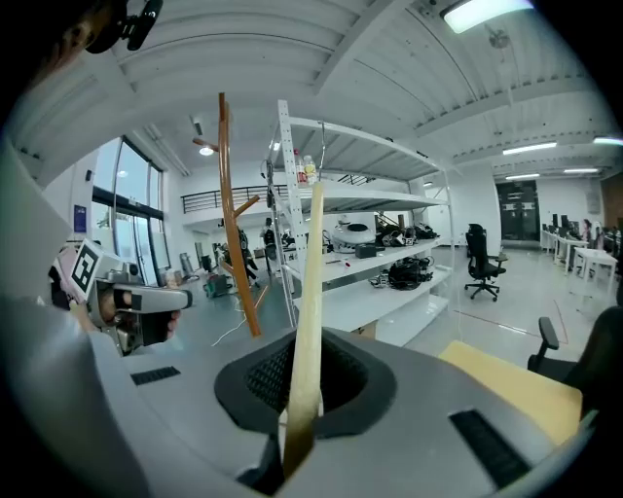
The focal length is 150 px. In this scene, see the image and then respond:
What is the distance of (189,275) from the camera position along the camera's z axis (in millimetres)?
4503

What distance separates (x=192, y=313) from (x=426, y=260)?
372.3 cm

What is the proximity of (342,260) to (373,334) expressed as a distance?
26.66 inches

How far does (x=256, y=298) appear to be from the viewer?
243.6 centimetres

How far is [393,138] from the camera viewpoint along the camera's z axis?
1.813m

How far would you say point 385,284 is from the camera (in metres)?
1.302

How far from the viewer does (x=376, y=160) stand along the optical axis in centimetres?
120.6

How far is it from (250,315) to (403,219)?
18.020 ft

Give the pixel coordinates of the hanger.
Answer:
(312, 291)

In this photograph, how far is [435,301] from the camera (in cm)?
159.1

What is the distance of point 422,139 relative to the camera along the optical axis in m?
1.995

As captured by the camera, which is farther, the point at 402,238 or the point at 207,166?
the point at 207,166

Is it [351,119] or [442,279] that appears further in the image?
[351,119]

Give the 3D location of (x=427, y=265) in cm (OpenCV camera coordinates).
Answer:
(157.7, 18.1, 169.1)

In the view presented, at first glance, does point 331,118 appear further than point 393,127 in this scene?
No

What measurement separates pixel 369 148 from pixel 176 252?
20.816ft

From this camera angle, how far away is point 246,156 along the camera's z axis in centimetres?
455.5

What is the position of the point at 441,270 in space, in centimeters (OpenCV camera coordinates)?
(163.6, 24.2, 149.2)
